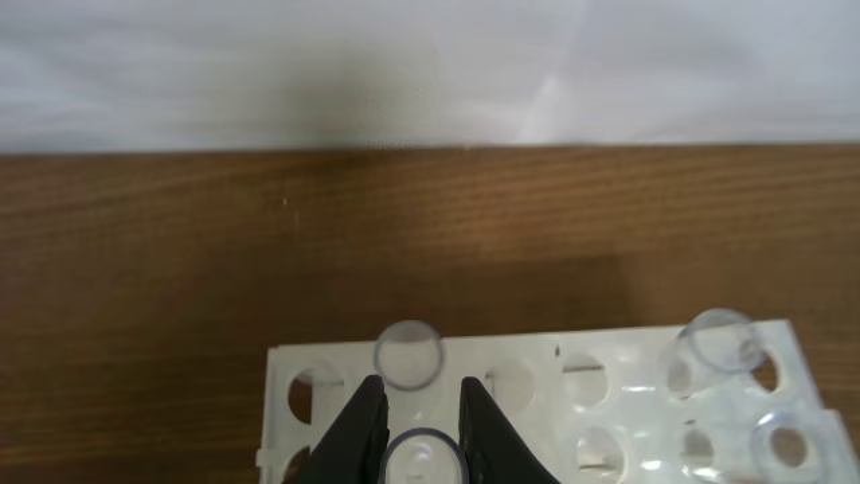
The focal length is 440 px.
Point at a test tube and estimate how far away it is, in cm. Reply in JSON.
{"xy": [715, 351], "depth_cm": 12.4}
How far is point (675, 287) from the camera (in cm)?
25.7
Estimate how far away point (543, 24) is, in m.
0.21
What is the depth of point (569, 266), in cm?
25.7
